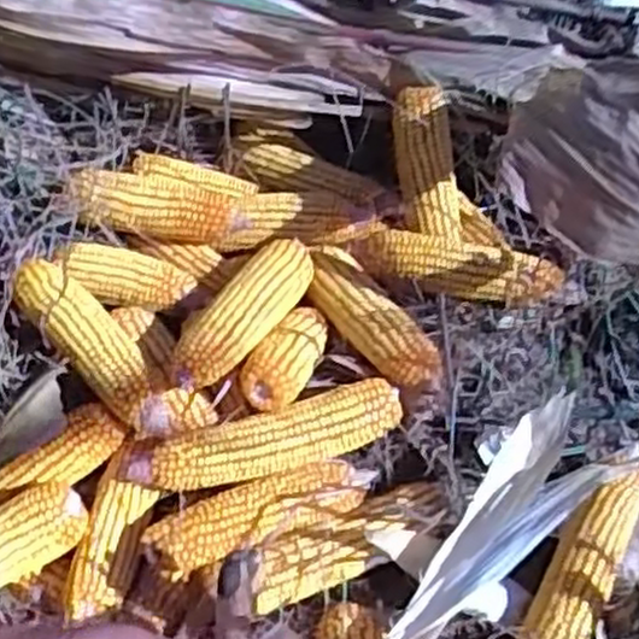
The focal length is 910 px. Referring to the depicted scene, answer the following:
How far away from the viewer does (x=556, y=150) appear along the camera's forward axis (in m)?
0.656

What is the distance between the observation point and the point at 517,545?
0.664 meters

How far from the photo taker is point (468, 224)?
2.900 feet

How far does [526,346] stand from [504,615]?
22.5 centimetres

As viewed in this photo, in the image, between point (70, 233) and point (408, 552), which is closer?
point (408, 552)

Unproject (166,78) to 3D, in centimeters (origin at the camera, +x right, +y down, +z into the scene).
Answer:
(-13.9, -21.9, 81.9)

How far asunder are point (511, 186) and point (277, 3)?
1.158ft

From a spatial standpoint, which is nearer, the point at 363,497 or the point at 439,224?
the point at 363,497

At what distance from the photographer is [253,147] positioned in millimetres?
922

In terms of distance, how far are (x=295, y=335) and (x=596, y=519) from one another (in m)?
0.280

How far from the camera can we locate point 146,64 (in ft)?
2.631

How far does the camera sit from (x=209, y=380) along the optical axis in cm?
68.9

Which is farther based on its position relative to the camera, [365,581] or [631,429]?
[631,429]

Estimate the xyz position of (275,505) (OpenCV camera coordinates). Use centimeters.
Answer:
(-3.4, 14.0, 68.2)

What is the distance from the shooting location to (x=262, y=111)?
860 millimetres

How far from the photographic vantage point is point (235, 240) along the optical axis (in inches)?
32.46

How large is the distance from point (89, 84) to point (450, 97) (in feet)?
1.113

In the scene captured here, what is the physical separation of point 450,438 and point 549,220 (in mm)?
200

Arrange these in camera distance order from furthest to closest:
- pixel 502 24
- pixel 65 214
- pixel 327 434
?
pixel 502 24, pixel 65 214, pixel 327 434

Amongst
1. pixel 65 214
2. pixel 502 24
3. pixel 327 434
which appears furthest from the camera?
pixel 502 24

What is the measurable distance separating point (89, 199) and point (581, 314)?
1.451 feet

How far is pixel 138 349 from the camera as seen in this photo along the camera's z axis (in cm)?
72.5

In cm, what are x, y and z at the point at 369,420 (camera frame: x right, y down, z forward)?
(3.8, 7.8, 71.3)
